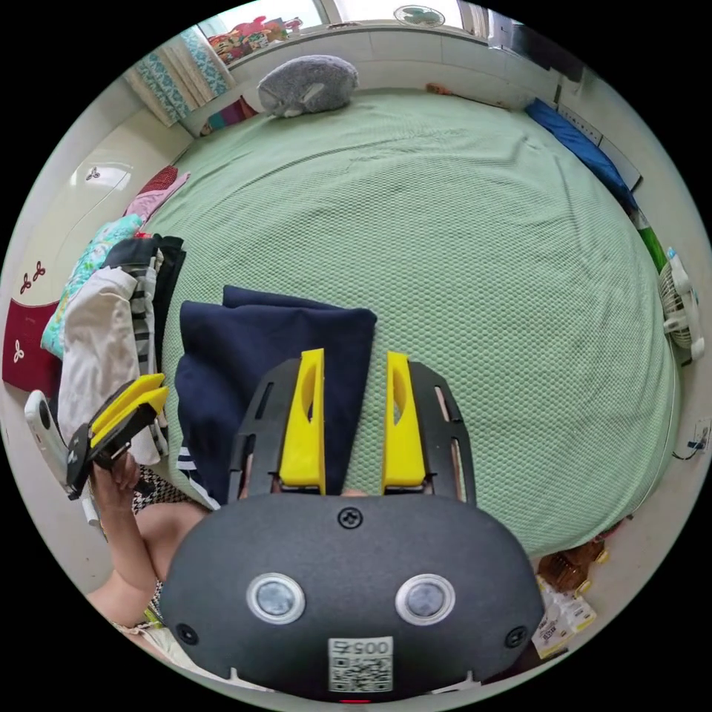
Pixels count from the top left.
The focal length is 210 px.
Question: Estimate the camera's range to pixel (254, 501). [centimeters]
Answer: 4.6 cm

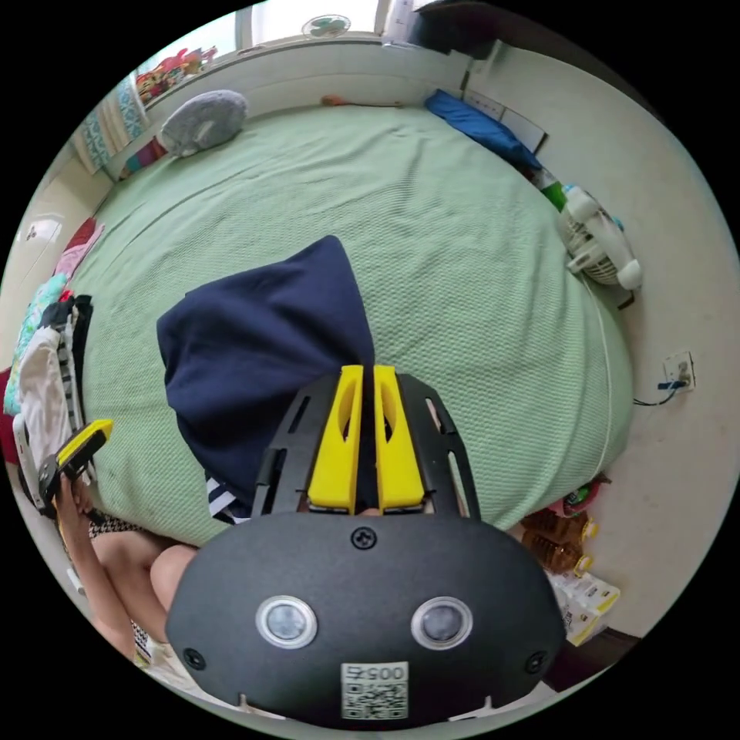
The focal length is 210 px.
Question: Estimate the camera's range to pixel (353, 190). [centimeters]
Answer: 29.0 cm

